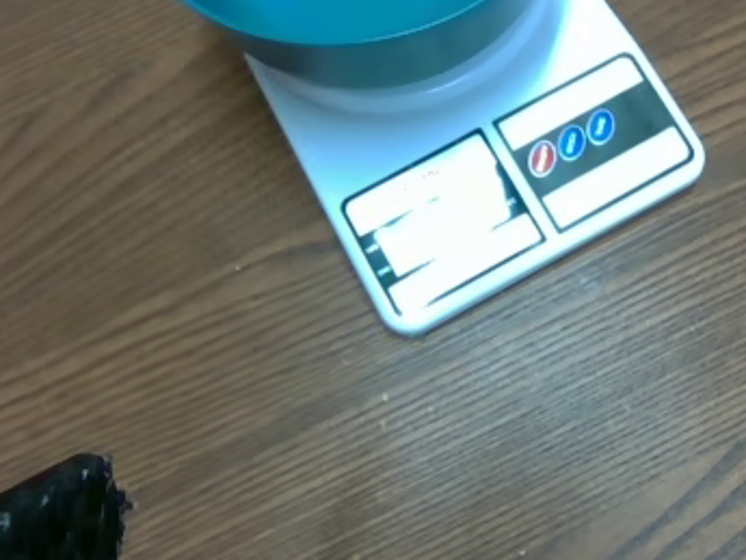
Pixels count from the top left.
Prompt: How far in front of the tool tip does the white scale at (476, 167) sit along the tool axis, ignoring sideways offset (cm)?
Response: 20.8 centimetres

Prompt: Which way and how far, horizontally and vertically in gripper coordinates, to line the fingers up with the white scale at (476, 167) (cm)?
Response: 0.6 centimetres to the right, then 2.7 centimetres down

